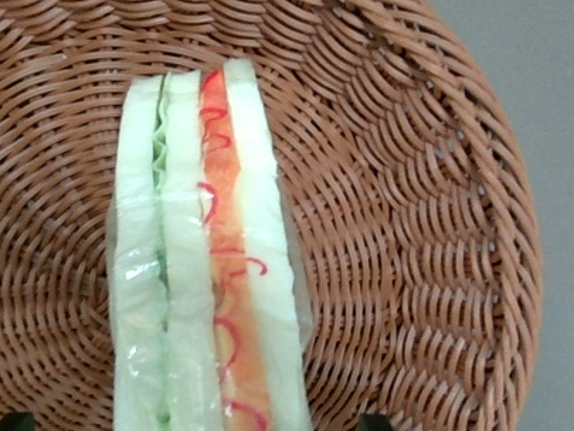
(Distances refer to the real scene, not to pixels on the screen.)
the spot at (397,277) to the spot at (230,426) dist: 130 millimeters
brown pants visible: nope
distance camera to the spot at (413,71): 193 millimeters
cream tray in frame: nope
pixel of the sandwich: (206,311)
